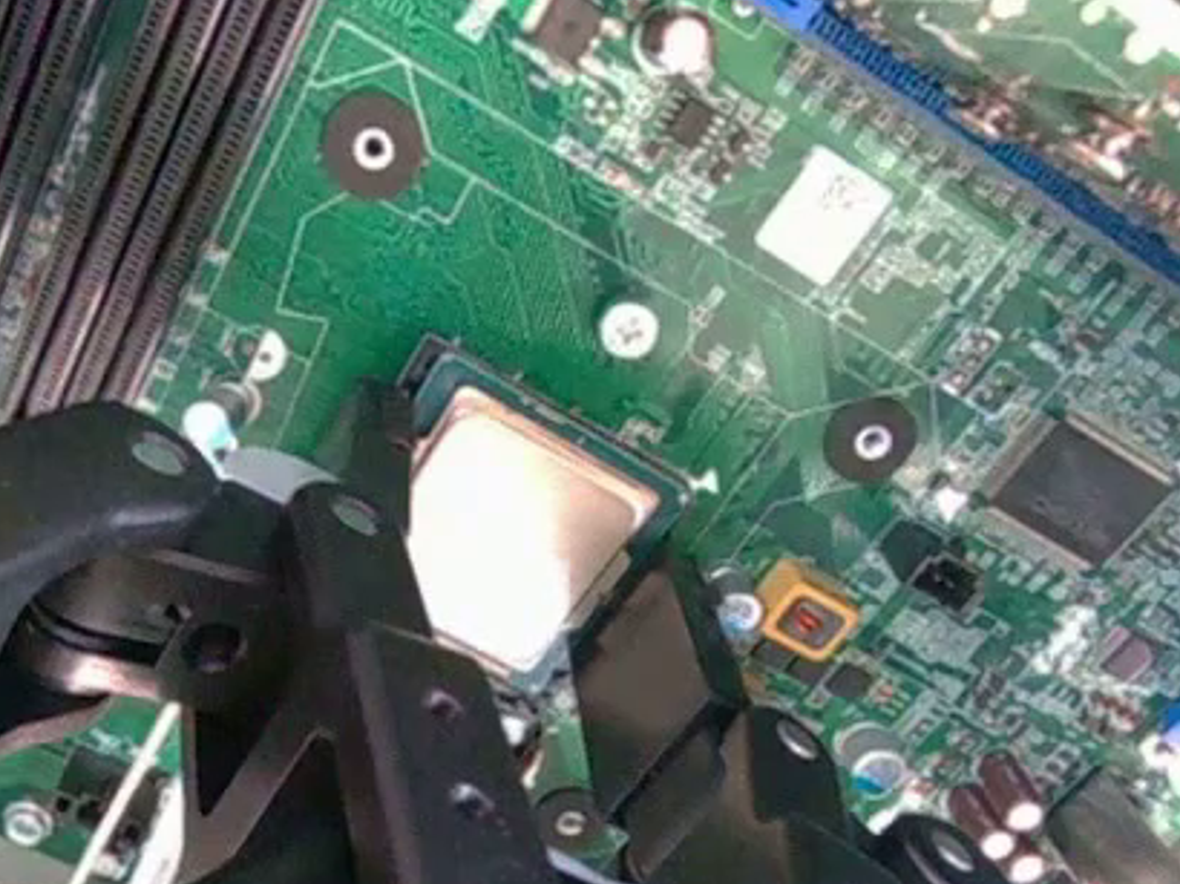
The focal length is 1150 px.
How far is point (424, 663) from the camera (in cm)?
9.3
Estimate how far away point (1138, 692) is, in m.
0.170
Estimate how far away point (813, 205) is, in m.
0.137
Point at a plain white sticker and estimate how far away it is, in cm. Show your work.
Location: (830, 208)
Edges: (786, 193), (861, 241)
Apparent span = √((861 - 786)² + (241 - 193)²) = 89 px
Physical span ≈ 1.1 cm
Distance from the camera = focal length · physical span / apparent span = 1150 · 1.1 / 89 = 14.2 cm
